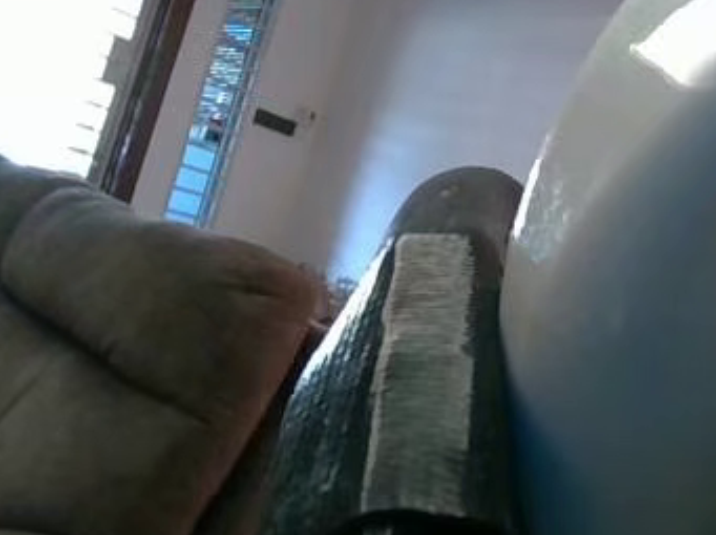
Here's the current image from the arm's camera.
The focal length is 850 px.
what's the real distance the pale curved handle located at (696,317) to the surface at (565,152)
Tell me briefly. Straight line: 0.6in.
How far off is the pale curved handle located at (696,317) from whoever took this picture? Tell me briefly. Maybe 2.1in.
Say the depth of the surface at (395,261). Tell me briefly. I'd estimate 2.6in.
